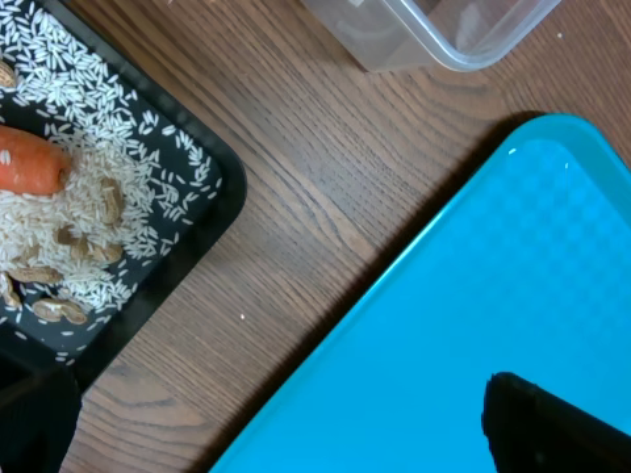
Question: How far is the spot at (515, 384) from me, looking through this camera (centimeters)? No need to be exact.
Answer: 9 centimeters

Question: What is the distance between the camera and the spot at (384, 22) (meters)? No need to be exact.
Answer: 0.19 meters

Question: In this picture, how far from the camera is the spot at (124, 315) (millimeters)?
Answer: 243 millimeters

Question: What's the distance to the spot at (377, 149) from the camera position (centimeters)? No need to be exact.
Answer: 27 centimeters

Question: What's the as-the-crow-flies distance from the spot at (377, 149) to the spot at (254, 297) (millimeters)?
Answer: 120 millimeters

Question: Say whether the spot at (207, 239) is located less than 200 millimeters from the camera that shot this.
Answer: No

